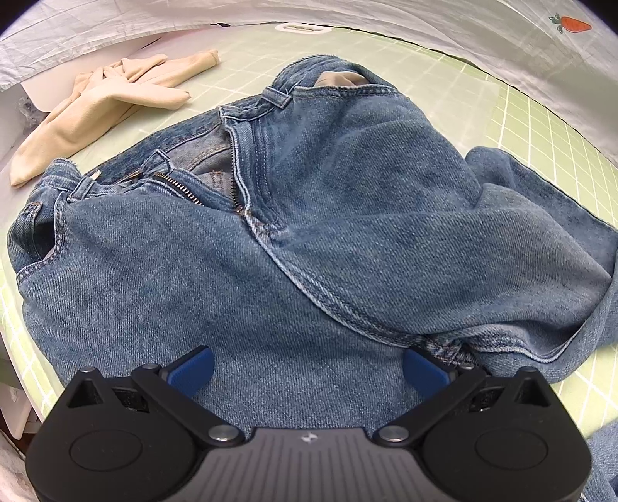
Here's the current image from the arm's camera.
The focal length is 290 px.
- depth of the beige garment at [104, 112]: 219mm.
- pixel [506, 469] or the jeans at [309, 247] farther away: The jeans at [309, 247].
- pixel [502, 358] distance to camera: 116mm.
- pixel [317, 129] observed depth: 166mm.
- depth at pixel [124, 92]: 209mm.
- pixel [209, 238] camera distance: 143mm.
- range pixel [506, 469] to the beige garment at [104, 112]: 395mm.
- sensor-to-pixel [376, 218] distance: 136mm.
